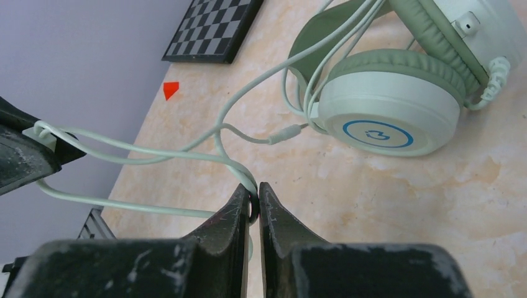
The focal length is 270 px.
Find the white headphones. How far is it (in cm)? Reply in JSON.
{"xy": [394, 92], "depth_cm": 16.4}
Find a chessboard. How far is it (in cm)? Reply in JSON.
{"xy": [214, 26], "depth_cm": 55.0}
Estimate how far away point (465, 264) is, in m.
0.184
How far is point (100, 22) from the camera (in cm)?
62.3
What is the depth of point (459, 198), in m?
0.199
